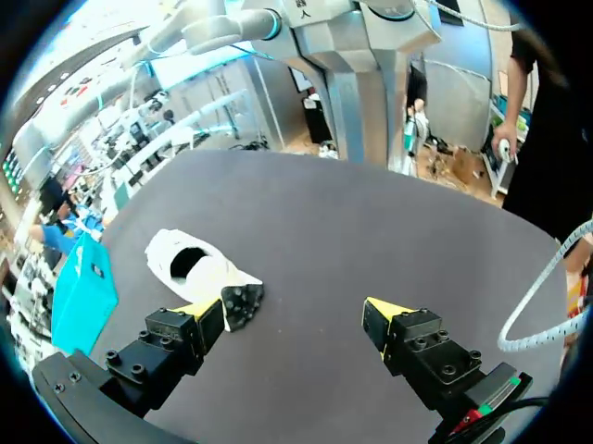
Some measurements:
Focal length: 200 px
the surface at (x=207, y=90) vs the surface at (x=359, y=263) farther = The surface at (x=207, y=90)
the surface at (x=279, y=329) vs the surface at (x=380, y=94) farther = The surface at (x=380, y=94)
the surface at (x=321, y=90) vs the surface at (x=437, y=240) farther = The surface at (x=321, y=90)
the surface at (x=321, y=90)–the surface at (x=359, y=263) distance = 0.697 m
depth to the surface at (x=375, y=242) = 0.298 m
